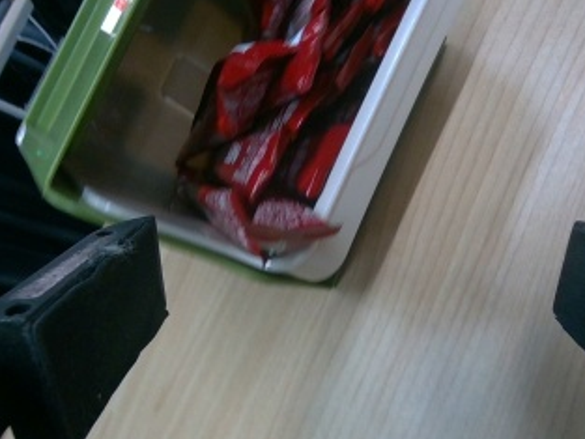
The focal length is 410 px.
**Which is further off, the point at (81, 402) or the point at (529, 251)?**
The point at (529, 251).

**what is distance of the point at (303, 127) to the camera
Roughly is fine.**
6 in.

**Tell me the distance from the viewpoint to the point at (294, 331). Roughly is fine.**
8 in.

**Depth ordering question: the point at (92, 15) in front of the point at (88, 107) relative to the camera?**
No.

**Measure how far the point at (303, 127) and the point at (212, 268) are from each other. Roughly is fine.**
7 in.

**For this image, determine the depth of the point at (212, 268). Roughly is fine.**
11 in.

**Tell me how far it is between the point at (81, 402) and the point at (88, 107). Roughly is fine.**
3 in.

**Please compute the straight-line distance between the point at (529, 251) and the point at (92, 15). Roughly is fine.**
9 in.

